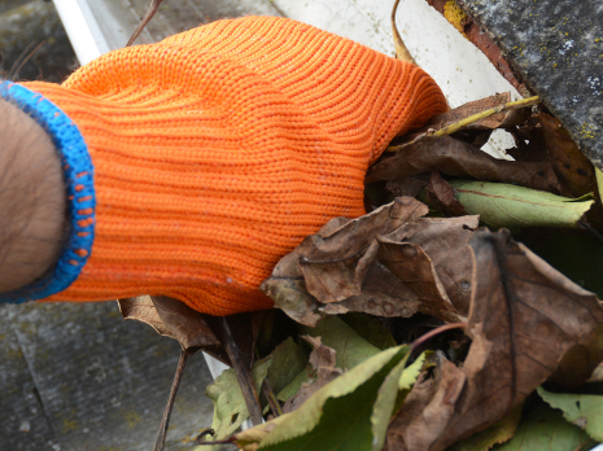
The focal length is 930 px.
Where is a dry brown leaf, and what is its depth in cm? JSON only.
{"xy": [502, 354], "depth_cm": 32.1}
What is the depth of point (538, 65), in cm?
37.1
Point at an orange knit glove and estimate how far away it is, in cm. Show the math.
Position in the image: (213, 156)
Endpoints: (18, 296), (420, 73)
Apparent span = √((420 - 18)² + (296 - 73)²) = 460 px
Real span ≈ 18.5 cm
Distance = focal length × real span / apparent span = 930 × 18.5 / 460 = 37.4 cm
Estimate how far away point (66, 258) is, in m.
0.326
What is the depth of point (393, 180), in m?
0.426
